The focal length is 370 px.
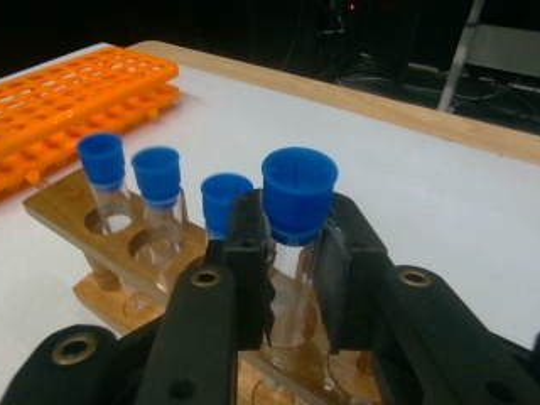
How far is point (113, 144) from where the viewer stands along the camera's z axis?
136mm

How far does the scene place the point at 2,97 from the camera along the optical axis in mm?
340

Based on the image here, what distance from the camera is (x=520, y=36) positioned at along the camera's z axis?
53.95 inches

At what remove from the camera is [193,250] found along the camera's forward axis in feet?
0.480

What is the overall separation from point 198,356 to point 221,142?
32.7cm

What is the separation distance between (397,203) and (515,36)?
147.7 cm

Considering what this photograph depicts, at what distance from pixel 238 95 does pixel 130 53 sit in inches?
5.34

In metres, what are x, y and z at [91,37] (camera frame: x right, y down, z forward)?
(-0.632, -0.585, 1.265)

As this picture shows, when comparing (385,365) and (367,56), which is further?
(367,56)

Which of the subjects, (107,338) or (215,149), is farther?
(215,149)

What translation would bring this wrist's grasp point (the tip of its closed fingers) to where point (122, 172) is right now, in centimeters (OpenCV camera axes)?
(-6.1, -1.8, 2.6)

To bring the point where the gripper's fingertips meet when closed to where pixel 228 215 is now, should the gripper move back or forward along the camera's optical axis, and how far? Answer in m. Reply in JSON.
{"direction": "back", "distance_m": 0.027}

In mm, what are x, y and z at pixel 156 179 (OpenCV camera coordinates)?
(-38, -8, 122)

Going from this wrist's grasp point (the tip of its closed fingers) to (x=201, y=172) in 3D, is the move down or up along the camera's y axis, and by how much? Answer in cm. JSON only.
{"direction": "up", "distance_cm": 3.3}

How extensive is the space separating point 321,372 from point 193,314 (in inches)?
1.86

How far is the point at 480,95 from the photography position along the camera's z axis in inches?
70.69

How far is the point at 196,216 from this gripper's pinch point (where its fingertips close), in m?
0.182

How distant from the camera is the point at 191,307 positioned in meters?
0.061

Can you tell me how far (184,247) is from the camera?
0.147 m

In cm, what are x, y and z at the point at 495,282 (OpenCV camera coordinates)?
(14.3, 5.1, 23.9)

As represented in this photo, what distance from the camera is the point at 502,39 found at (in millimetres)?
1408

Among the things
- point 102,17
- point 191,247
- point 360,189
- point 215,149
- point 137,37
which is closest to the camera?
point 191,247

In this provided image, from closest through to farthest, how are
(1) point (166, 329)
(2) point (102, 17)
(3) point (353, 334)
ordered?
(1) point (166, 329) → (3) point (353, 334) → (2) point (102, 17)

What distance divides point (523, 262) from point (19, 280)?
1.108 feet

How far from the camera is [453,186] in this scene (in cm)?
31.3

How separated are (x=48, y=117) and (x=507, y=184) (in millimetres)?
400
